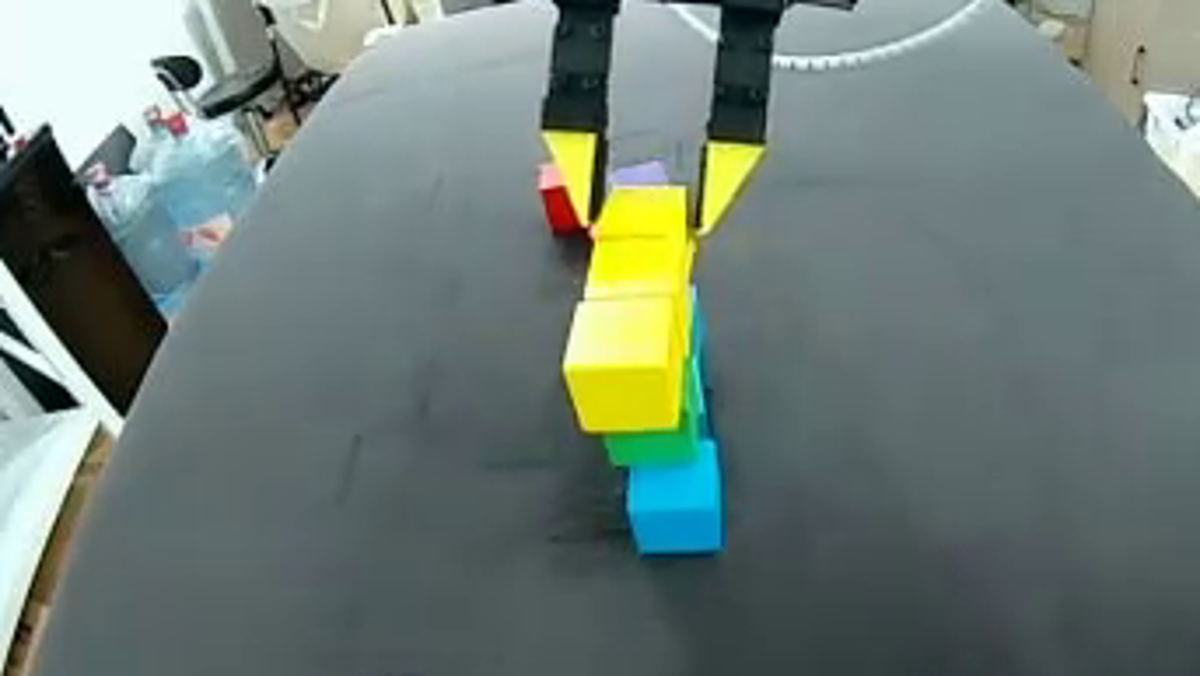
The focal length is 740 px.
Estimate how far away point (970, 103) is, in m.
0.47
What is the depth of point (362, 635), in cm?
25.9
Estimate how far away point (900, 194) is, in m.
0.40
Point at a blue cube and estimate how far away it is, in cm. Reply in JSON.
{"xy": [669, 499], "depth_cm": 24.8}
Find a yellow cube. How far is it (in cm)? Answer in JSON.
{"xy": [624, 348], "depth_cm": 21.1}
